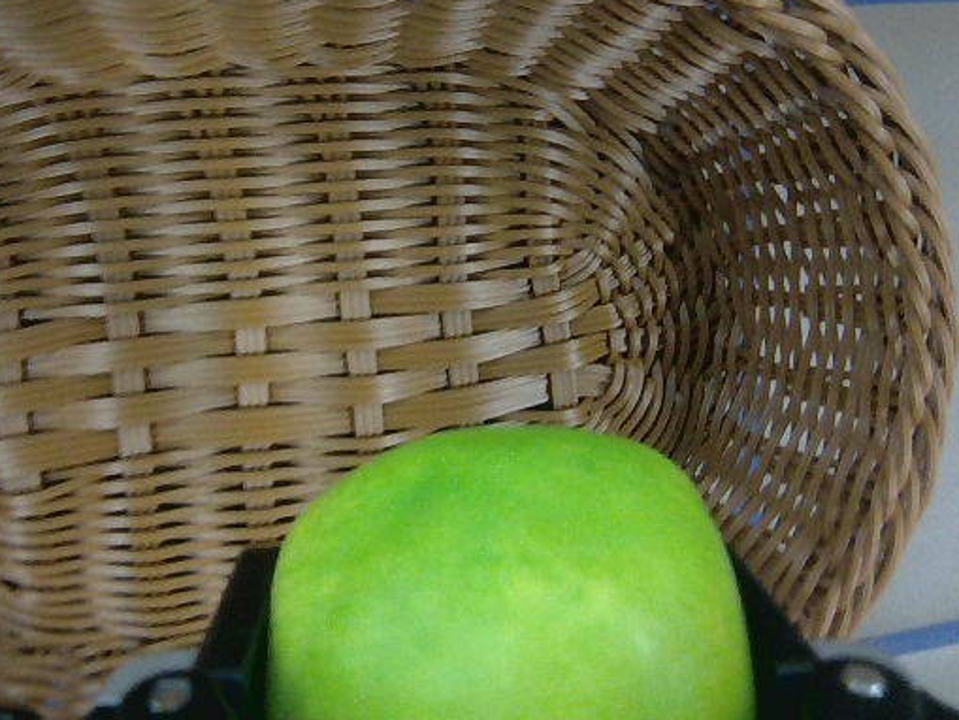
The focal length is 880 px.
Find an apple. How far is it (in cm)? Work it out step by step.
Position in the image: (492, 573)
Endpoints: (276, 572), (733, 572)
Size in pixels = 733 - 276 = 457 px
Actual size ≈ 6.9 cm
Distance from the camera = focal length * actual size / size in pixels = 880 * 6.9 / 457 = 13.3 cm
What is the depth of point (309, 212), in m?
0.245
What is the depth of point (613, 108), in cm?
25.6
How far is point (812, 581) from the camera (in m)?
0.246
